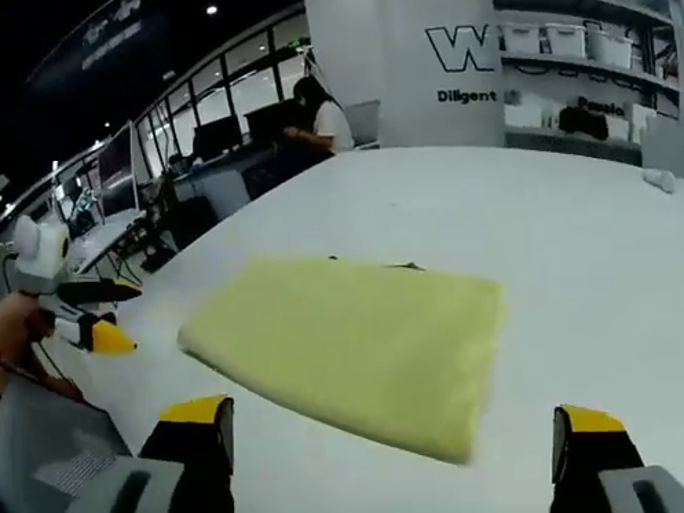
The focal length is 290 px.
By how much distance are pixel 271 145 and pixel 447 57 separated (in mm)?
1732

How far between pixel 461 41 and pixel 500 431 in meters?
2.803

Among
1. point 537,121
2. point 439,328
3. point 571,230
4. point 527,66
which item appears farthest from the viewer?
point 527,66

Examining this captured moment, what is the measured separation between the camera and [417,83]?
227.3cm

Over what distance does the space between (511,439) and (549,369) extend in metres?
0.079

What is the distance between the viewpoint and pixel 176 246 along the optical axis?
8.327 ft

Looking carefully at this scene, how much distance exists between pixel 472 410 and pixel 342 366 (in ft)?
0.422

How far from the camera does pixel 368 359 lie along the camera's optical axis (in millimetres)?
264

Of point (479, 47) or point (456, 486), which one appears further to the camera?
point (479, 47)

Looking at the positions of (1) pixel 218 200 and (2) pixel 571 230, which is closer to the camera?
(2) pixel 571 230

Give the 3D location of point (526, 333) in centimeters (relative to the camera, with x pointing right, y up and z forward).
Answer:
(17.9, -7.5, 23.6)

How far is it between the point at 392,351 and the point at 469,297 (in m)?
0.110

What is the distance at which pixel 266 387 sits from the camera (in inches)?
10.37

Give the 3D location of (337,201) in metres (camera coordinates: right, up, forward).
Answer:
(-0.011, 0.128, 0.671)

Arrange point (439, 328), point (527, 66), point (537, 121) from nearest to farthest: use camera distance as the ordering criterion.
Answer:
point (439, 328), point (537, 121), point (527, 66)

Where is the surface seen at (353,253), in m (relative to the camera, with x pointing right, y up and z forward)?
(0.017, 0.004, 0.444)

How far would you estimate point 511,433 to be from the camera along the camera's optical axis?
16.1cm

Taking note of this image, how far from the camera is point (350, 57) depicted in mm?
2198

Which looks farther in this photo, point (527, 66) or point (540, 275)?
point (527, 66)

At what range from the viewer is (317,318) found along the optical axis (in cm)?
33.4

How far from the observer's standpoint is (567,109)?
1.359 meters

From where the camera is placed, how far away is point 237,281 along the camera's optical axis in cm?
45.8

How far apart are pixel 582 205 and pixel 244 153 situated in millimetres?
2576
